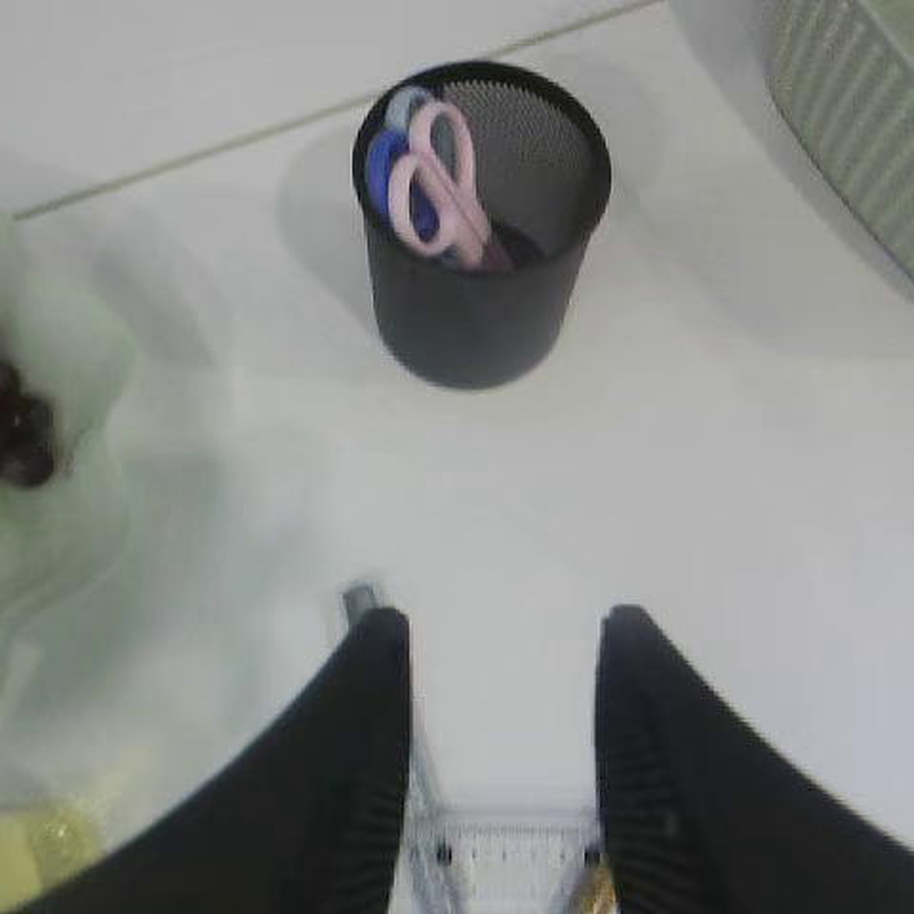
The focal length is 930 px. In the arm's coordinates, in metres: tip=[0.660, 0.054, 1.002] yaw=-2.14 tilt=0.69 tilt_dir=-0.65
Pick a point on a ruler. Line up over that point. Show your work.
Ruler: pixel (516, 848)
Where the gripper would land: (450, 711)
Offset right in the image ~ 0.024 m
Offset up in the image ~ -0.045 m
Image right, in the arm's axes = (cos(yaw), sin(yaw)) = (cos(-2.14), sin(-2.14)) = (-0.539, -0.842)
Image up, in the arm's axes = (-sin(yaw), cos(yaw)) = (0.842, -0.539)
Move = offset right * image right + offset up * image up = 0.024 * (-0.539, -0.842) + (-0.045) * (0.842, -0.539) = (-0.051, 0.004) m
Target = tip + move = (0.660, 0.054) + (-0.051, 0.004) = (0.609, 0.058) m
Distance to move = sqrt((-0.051)**2 + 0.004**2) = 0.051 m
Lined up already (within 0.02 m)? 0.051 >= 0.02, so no
